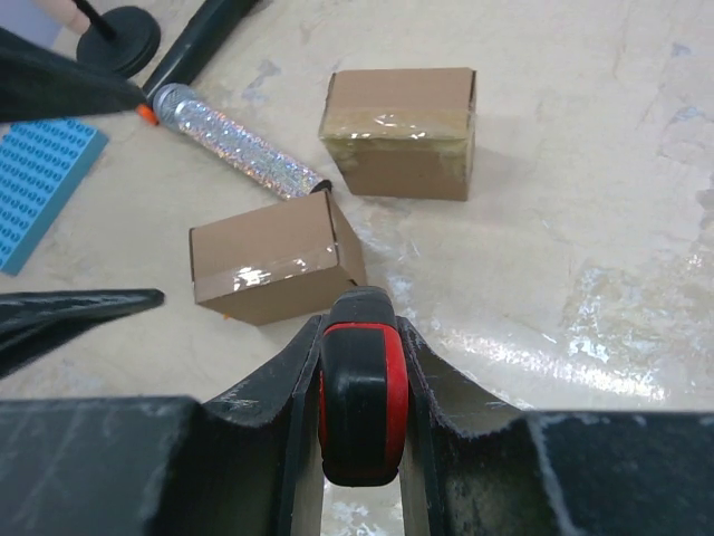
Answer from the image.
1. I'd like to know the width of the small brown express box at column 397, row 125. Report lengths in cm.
About 11.4 centimeters.
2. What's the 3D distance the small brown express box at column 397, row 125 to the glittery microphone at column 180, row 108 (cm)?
About 26.4 centimeters.
